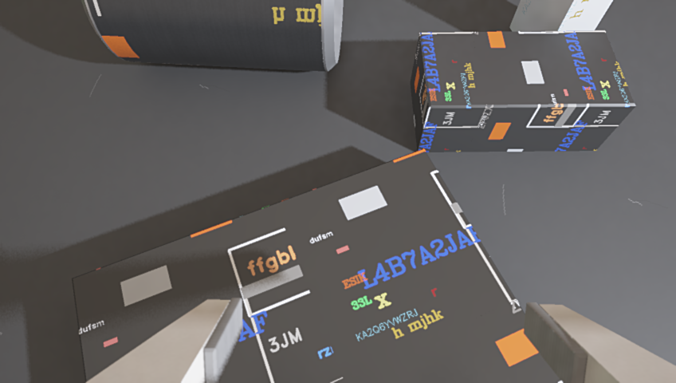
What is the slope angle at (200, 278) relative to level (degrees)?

0°

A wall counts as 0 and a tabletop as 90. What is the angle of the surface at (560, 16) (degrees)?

1°

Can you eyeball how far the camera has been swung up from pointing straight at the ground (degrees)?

28°

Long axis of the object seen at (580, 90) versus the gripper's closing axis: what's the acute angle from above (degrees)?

1°

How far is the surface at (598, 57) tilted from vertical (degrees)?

90°

